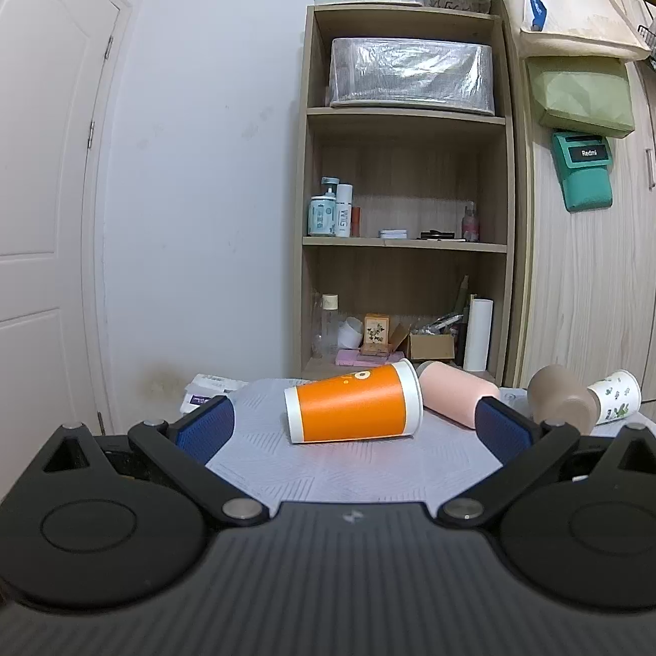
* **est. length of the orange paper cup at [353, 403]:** 14 cm
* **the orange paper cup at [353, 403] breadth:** 7 cm
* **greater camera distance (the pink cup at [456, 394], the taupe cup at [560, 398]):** The pink cup
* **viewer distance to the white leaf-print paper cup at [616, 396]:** 39 cm
